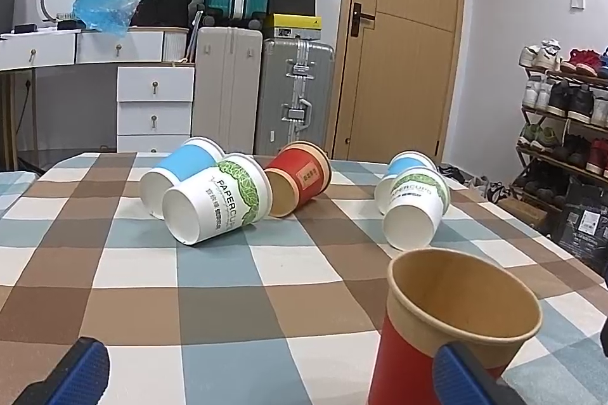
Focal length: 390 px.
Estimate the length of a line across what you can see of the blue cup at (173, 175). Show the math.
Actual span ~ 10.1 cm
Endpoints: (144, 205), (210, 140)
Span in pixels = sqrt((210 - 144)**2 + (205 - 140)**2) = 93 px
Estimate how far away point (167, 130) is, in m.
1.741
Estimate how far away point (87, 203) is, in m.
0.411
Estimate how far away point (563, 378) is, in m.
0.207
